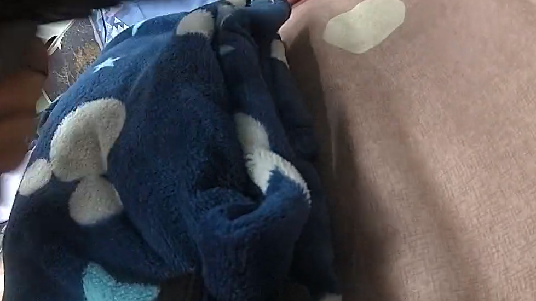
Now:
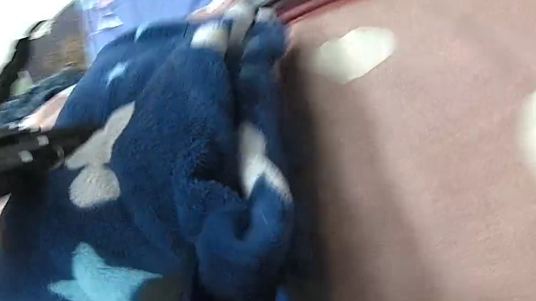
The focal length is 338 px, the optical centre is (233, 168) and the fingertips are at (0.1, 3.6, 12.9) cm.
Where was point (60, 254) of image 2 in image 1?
[68, 276]
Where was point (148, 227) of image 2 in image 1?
[158, 242]
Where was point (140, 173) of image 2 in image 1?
[142, 185]
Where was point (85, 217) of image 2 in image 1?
[89, 235]
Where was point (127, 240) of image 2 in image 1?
[138, 257]
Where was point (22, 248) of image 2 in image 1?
[29, 273]
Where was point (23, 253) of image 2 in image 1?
[30, 278]
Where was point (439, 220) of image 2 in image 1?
[473, 199]
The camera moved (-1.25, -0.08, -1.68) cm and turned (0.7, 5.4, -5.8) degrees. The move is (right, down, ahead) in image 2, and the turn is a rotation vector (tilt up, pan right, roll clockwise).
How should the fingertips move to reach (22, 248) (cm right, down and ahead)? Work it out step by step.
In image 1: (29, 273)
Lens distortion: too large to triangulate
Estimated depth ≈ 15.8 cm
Right of the camera ≈ -11.7 cm
Down from the camera ≈ 4.5 cm
Offset = (right, down, depth) - fingertips = (-11.7, 4.5, 15.8) - (0.1, 3.6, 12.9) = (-11.8, 0.9, 2.9) cm
Between the fingers? no
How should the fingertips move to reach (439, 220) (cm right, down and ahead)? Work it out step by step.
In image 1: (473, 199)
Lens distortion: too large to triangulate
Estimated depth ≈ 12.8 cm
Right of the camera ≈ 9.1 cm
Down from the camera ≈ 2.3 cm
Offset = (right, down, depth) - fingertips = (9.1, 2.3, 12.8) - (0.1, 3.6, 12.9) = (9.0, -1.3, -0.1) cm
Between the fingers? no
